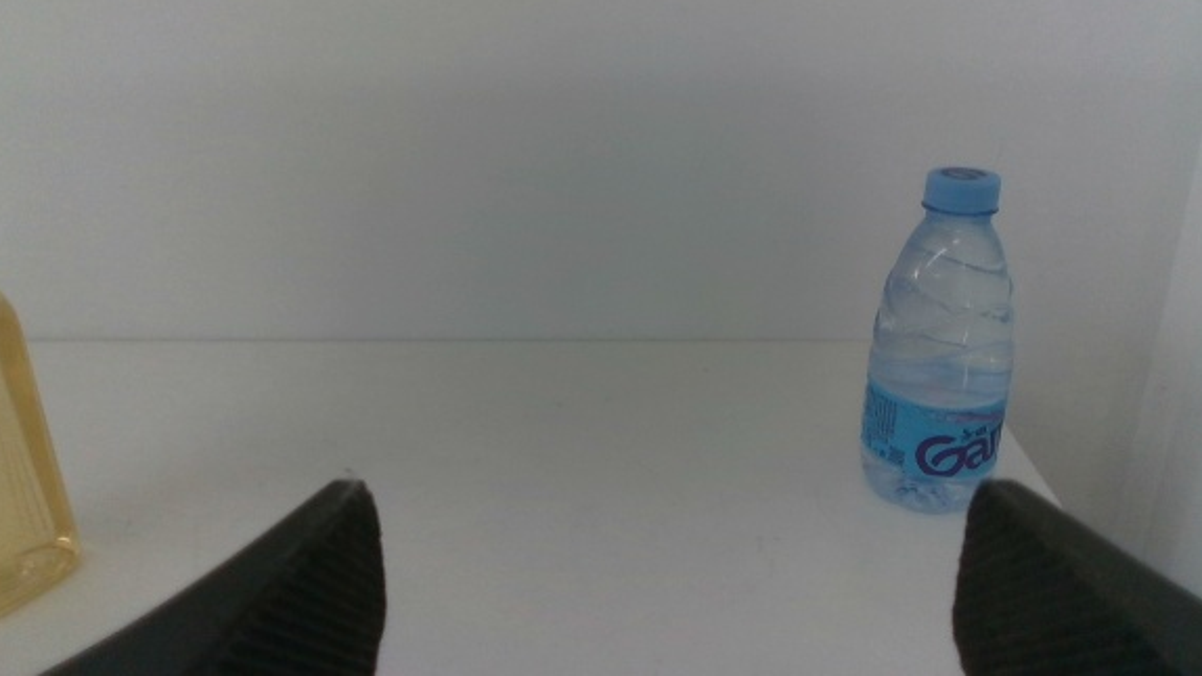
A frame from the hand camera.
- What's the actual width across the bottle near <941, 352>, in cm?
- 6.3 centimeters
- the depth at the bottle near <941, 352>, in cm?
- 43.8 centimeters
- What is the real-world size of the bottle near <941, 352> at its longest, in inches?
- 6.5 inches
